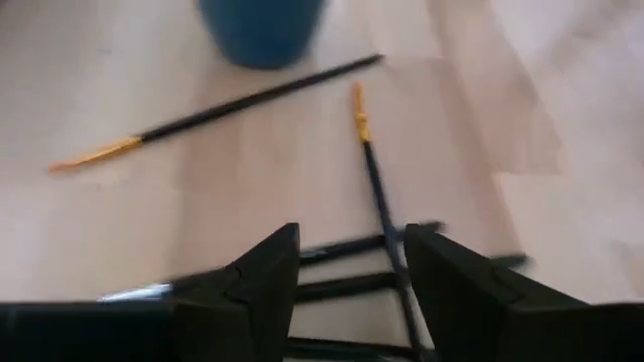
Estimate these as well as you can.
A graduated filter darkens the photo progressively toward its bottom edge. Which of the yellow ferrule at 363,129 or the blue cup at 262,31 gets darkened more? the yellow ferrule
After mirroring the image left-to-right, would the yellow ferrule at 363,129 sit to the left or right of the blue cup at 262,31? left
